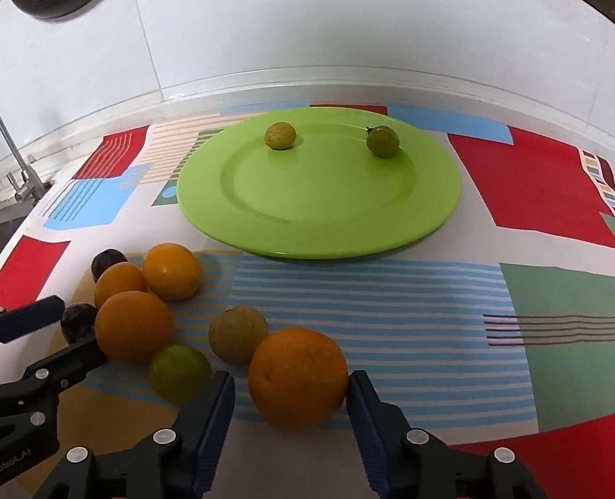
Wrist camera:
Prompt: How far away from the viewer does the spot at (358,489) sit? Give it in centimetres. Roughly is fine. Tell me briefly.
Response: The spot at (358,489) sits 9 centimetres from the camera.

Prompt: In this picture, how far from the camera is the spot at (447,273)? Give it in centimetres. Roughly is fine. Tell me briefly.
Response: From where the picture was taken, the spot at (447,273) is about 17 centimetres away.

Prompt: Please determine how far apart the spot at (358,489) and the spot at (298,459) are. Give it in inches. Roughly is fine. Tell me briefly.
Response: The spot at (358,489) and the spot at (298,459) sit about 1 inch from each other.

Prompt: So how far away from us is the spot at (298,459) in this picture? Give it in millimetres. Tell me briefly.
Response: The spot at (298,459) is at a depth of 105 millimetres.

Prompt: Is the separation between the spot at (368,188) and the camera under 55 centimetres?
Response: yes

